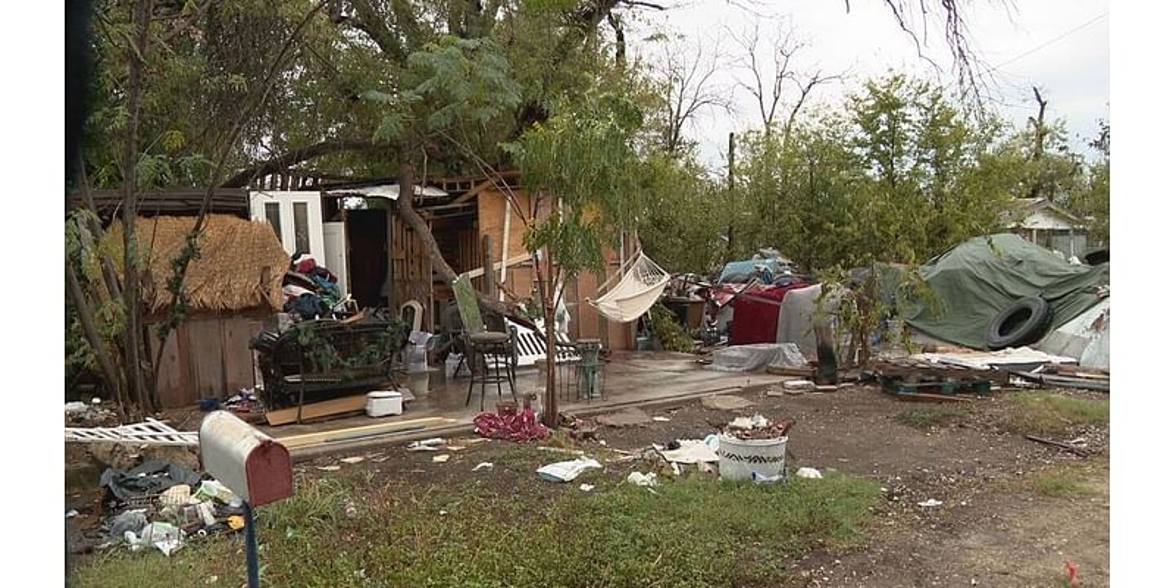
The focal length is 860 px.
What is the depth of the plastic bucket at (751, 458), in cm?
466.4
